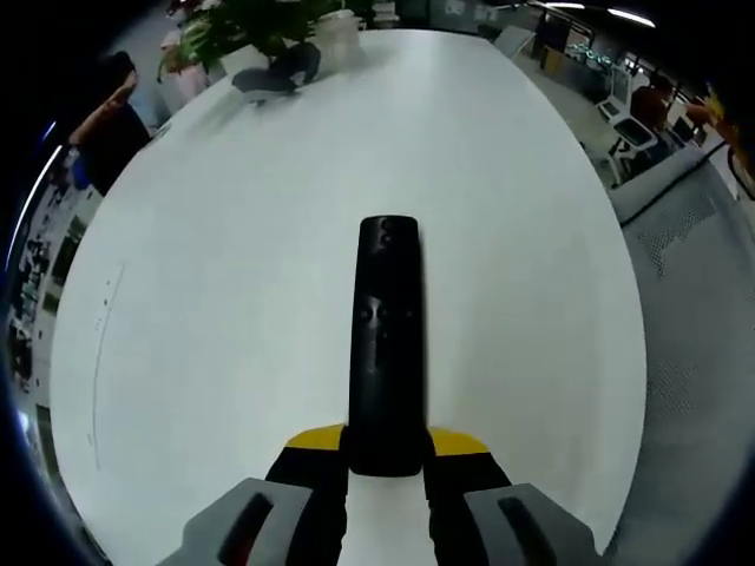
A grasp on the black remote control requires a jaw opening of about 4cm.
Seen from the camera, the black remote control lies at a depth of 11cm.
